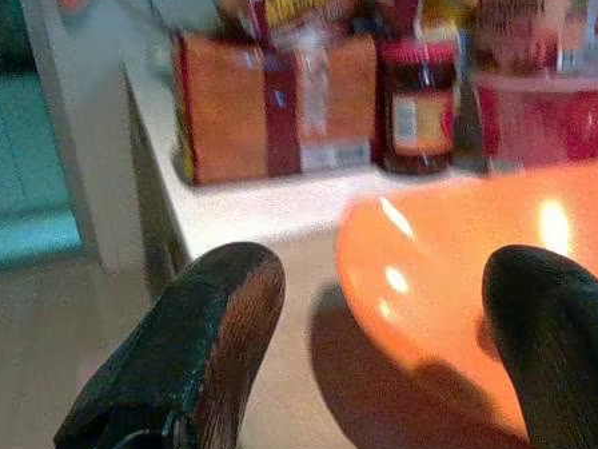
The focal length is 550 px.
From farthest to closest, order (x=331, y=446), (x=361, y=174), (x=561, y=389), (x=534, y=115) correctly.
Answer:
(x=361, y=174), (x=534, y=115), (x=331, y=446), (x=561, y=389)

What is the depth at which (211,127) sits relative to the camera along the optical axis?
17.74 inches

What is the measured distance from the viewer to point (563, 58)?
0.402 m

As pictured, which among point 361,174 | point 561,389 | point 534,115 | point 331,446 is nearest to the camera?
point 561,389

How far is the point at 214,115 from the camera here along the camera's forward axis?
1.466ft

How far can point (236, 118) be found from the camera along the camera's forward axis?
450mm

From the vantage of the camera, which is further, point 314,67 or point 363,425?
point 314,67

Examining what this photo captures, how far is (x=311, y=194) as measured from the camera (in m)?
0.440

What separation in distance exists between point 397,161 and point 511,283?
383mm

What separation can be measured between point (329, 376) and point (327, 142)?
0.286 meters

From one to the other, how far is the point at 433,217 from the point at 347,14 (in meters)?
0.271

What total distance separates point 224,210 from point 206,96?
0.313 ft

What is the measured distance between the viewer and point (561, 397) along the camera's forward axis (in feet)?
0.233

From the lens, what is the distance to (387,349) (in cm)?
15.3

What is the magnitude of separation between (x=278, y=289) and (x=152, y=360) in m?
0.043

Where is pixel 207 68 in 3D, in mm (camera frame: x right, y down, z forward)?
(-71, -123, 432)

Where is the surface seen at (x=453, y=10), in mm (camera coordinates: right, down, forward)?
(144, -200, 494)

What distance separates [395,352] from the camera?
5.99 inches

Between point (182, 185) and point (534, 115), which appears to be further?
point (182, 185)

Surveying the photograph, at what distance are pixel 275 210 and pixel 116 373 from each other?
351 mm

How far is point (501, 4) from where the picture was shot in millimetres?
425

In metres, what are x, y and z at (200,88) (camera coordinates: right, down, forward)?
(-0.077, -0.108, 0.437)

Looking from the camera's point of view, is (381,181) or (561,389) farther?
(381,181)
